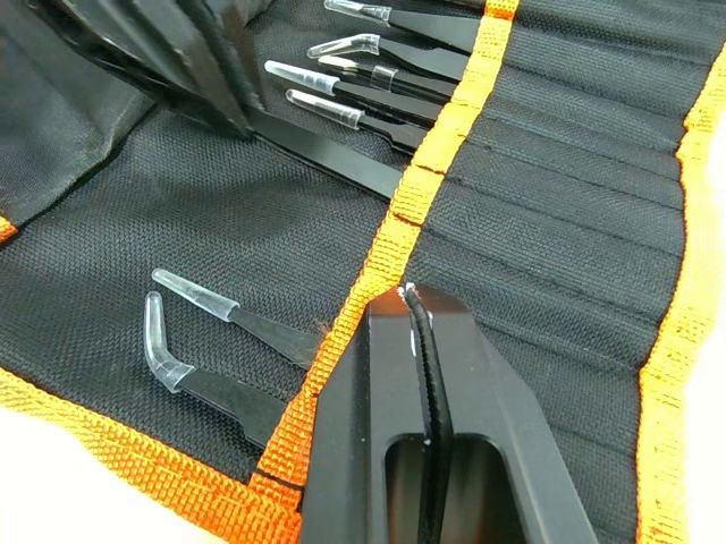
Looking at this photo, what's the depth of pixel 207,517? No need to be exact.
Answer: 3 inches.
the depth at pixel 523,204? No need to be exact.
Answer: 5 inches.
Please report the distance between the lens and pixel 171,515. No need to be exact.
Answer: 3 inches.
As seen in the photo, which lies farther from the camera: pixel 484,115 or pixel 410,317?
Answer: Pixel 484,115.
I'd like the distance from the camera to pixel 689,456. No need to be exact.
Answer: 3 inches.
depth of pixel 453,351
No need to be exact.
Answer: 3 inches.
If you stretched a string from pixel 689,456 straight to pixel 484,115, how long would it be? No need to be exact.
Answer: 4 inches.
